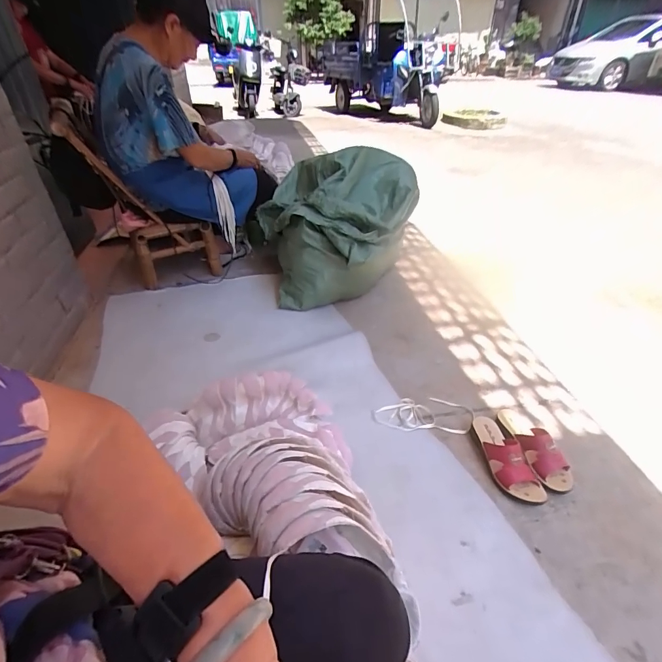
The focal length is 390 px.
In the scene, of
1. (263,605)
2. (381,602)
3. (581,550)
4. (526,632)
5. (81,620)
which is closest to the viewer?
(263,605)

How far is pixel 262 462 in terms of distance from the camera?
61.8 centimetres

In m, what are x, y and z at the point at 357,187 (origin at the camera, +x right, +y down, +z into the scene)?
(0.092, -0.498, 1.346)

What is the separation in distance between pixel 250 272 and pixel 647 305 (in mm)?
1594

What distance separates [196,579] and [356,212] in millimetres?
1150

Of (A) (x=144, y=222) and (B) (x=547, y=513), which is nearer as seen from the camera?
(B) (x=547, y=513)

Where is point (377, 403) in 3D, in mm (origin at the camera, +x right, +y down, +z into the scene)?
(122, 192, 1029)

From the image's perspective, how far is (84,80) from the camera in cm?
221.6

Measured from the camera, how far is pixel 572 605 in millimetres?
684

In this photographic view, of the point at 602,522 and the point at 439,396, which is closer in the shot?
the point at 602,522

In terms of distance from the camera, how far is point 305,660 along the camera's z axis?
0.342 metres

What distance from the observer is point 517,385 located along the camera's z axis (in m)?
1.126

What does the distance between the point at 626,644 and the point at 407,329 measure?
90.3 centimetres

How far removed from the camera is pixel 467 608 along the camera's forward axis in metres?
0.674

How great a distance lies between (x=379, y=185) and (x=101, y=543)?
4.496 ft

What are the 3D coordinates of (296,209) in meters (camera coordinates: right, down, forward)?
(-0.112, -0.399, 1.269)

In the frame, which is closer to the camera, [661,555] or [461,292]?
[661,555]

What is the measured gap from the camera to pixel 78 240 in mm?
1420

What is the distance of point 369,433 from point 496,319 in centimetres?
72.5

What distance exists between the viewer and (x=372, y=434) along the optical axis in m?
0.958

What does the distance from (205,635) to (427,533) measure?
642mm

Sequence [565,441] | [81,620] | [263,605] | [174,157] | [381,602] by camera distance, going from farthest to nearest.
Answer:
1. [174,157]
2. [565,441]
3. [381,602]
4. [81,620]
5. [263,605]

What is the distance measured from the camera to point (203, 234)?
4.725ft
